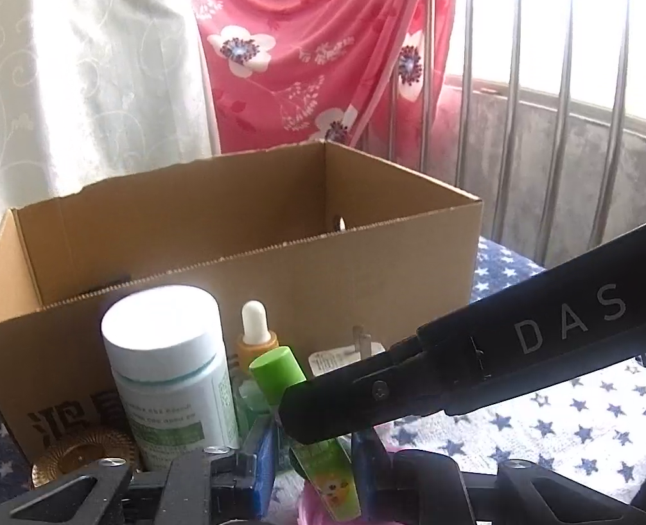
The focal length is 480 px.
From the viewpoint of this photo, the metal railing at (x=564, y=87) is 94.4 cm away.
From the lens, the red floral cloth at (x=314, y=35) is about 134.2 cm away.
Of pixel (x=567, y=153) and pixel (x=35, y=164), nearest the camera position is pixel (x=35, y=164).
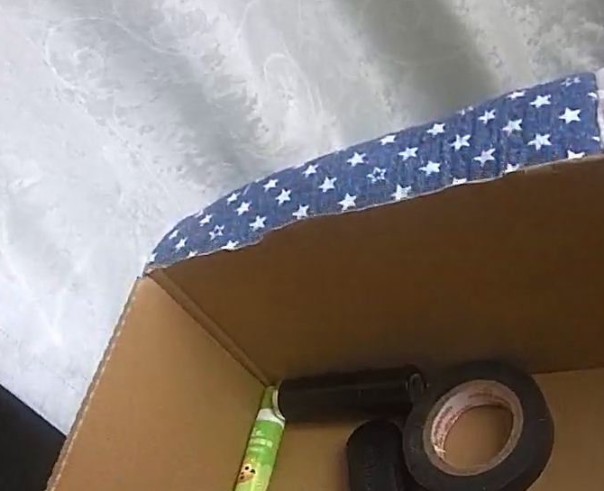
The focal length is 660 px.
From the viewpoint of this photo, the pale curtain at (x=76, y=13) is 47.6 cm away.
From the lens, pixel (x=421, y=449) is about 27.3 cm away.
